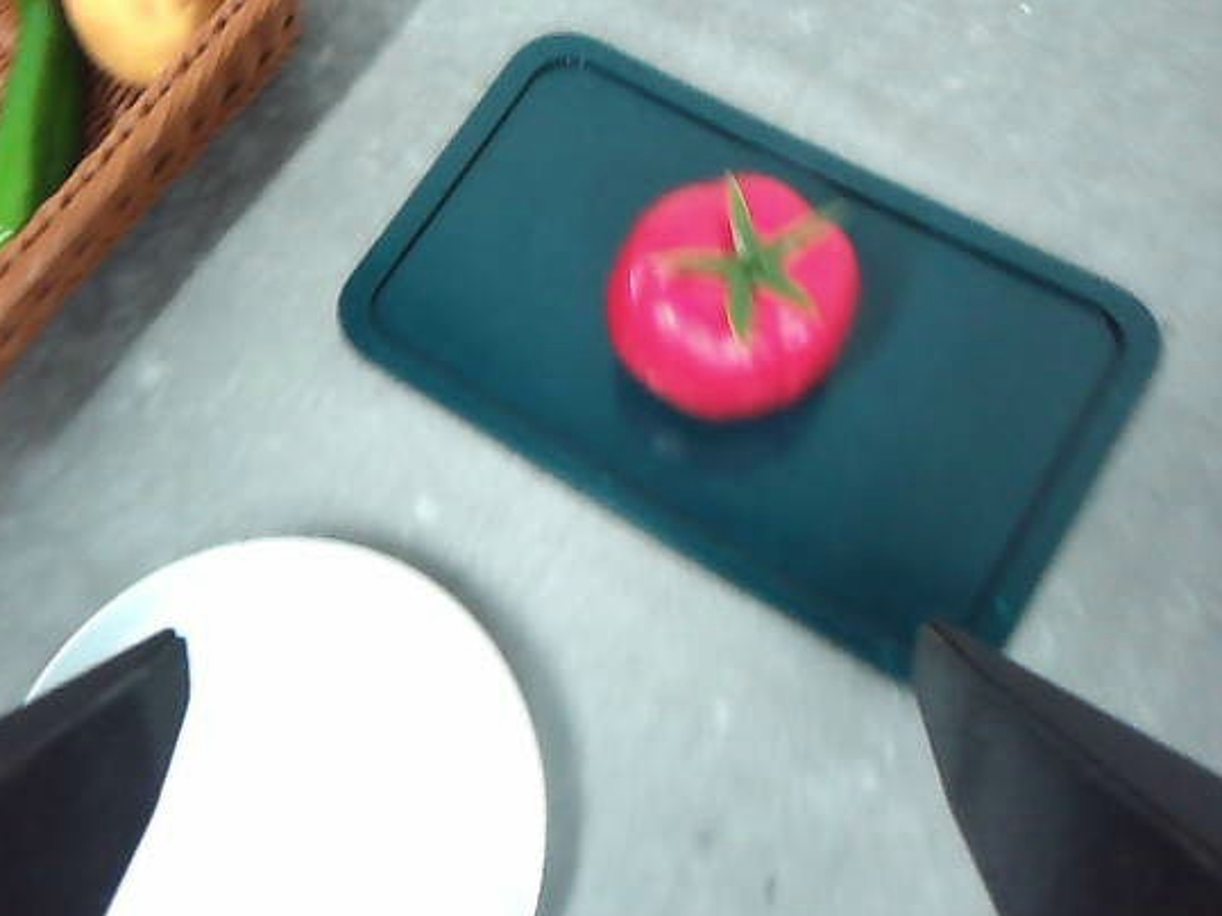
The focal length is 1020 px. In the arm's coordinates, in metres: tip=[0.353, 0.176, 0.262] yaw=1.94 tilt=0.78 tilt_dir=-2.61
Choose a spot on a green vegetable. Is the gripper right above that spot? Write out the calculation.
Green vegetable: pixel (26, 123)
Going straight down, the gripper lands at: (659, 774)
Offset right in the picture ≈ -0.230 m
Offset up in the picture ≈ 0.228 m
Picture right, in the arm's axes = (cos(yaw), sin(yaw)) = (cos(1.94), sin(1.94)) = (-0.361, 0.933)
Picture up, in the arm's axes = (-sin(yaw), cos(yaw)) = (-0.933, -0.361)
Move = offset right × picture right + offset up × picture up = -0.230 × (-0.361, 0.933) + 0.228 × (-0.933, -0.361) = (-0.130, -0.297) m
Target = tip + move = (0.353, 0.176) + (-0.130, -0.297) = (0.223, -0.121) m
Length of the move = √((-0.130)² + (-0.297)²) = 0.324 m
Lined up (within 0.02 m)? 0.324 ≥ 0.02, so no
